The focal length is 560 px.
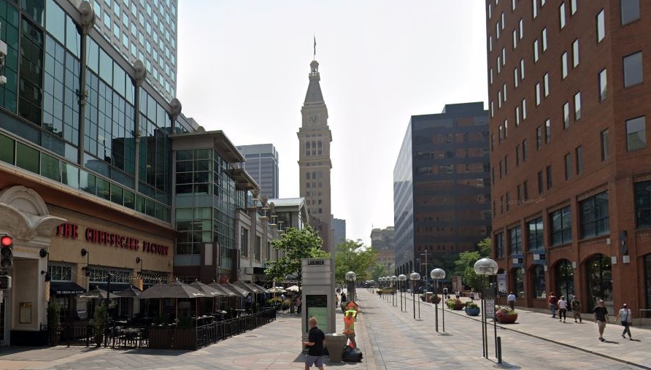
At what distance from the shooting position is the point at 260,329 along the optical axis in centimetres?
3213

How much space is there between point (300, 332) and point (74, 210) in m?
13.1

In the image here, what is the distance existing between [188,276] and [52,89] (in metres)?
20.1

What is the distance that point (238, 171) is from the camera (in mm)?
52819

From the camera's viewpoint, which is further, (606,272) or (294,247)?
(294,247)

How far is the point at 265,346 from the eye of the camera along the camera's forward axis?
23.5 meters

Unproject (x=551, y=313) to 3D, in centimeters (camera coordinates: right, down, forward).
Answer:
(1788, 1018, 4369)

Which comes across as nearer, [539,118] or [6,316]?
[6,316]

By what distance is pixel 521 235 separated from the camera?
175 ft

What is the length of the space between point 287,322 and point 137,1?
175 ft

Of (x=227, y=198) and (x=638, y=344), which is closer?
(x=638, y=344)

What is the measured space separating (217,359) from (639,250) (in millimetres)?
24489

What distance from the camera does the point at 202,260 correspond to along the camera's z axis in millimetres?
44050

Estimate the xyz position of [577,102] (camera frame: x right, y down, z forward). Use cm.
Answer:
(1769, -578, 3885)

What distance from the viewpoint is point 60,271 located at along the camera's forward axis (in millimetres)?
27569

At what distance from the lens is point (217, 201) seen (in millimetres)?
46117

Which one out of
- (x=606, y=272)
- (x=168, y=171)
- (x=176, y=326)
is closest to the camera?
(x=176, y=326)

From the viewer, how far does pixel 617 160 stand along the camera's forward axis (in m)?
32.2

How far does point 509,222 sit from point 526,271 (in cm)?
726

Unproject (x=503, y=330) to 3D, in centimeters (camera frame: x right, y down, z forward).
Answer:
(1010, 823, 3135)

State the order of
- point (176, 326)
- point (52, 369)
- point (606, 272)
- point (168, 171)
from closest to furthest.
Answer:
point (52, 369)
point (176, 326)
point (606, 272)
point (168, 171)

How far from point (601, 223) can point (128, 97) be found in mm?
31847

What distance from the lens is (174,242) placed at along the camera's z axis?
44365mm
